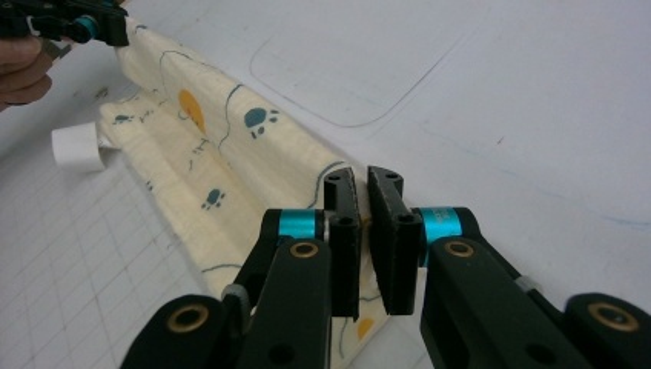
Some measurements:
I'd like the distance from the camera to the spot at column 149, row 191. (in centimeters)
about 23.5 centimeters
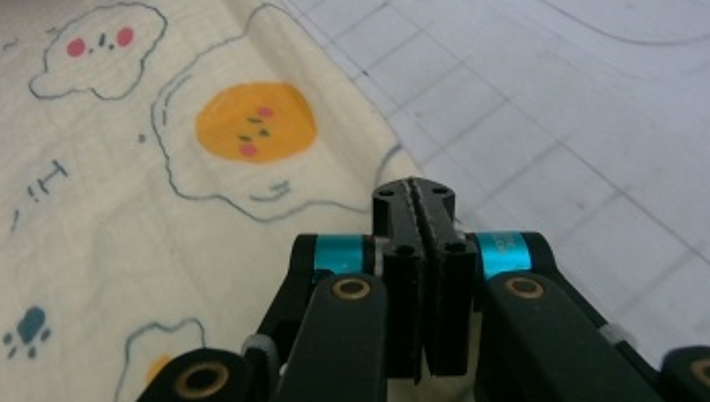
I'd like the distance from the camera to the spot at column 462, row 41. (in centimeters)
about 13.8 centimeters
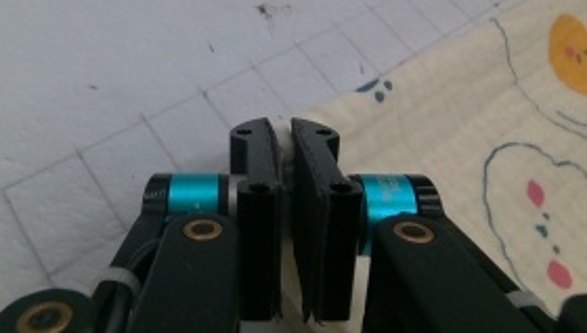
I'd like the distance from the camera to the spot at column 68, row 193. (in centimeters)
about 10.6 centimeters
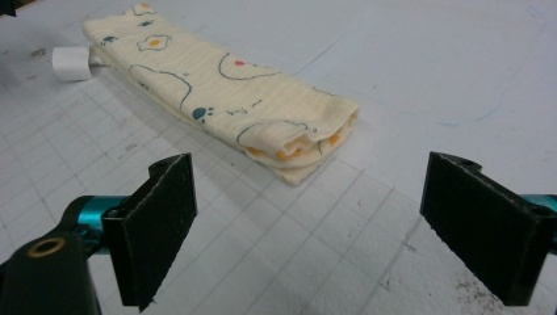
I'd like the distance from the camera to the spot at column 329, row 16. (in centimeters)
about 28.5 centimeters
